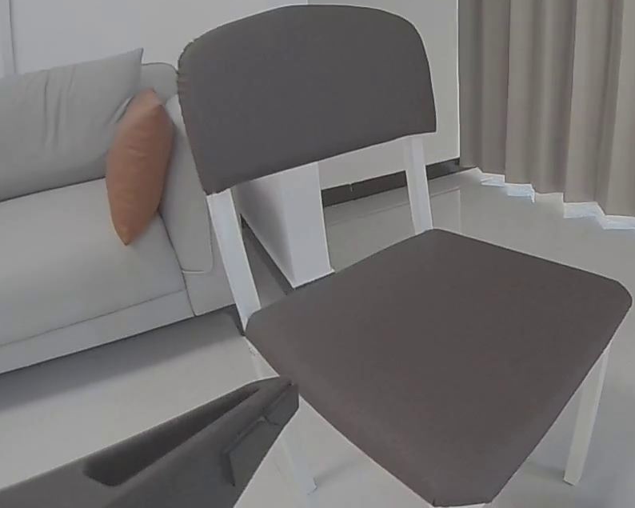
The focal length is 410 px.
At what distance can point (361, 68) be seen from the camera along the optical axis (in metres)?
0.56

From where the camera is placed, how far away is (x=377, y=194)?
216.2cm

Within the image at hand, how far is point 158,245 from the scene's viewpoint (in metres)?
1.03

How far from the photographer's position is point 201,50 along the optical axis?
1.490ft

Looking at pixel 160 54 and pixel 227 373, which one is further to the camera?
pixel 160 54

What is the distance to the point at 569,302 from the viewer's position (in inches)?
17.72

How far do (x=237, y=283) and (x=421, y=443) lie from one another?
34.0 centimetres

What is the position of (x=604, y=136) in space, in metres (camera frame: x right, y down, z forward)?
(1.165, -0.469, 1.378)

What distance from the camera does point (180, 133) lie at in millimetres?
1006

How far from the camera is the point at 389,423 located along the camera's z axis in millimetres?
369

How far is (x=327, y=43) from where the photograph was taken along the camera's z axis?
52.2 centimetres

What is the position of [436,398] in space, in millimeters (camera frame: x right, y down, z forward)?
(105, 141, 382)

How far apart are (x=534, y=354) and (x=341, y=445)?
1.944 ft

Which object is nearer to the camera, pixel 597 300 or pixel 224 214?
pixel 597 300

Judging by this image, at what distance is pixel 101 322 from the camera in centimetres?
106.8

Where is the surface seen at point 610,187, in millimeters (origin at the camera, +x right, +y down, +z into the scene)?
(1180, -245, 1387)

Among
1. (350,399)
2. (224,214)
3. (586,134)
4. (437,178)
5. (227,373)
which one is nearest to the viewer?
(350,399)

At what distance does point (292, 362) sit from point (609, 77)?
5.334 feet

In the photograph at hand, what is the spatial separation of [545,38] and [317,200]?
123.9cm

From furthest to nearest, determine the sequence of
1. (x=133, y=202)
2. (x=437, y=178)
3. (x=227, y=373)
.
(x=437, y=178)
(x=227, y=373)
(x=133, y=202)

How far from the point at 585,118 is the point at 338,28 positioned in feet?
4.66

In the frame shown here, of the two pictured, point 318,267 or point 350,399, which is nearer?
point 350,399

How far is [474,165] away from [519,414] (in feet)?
6.87
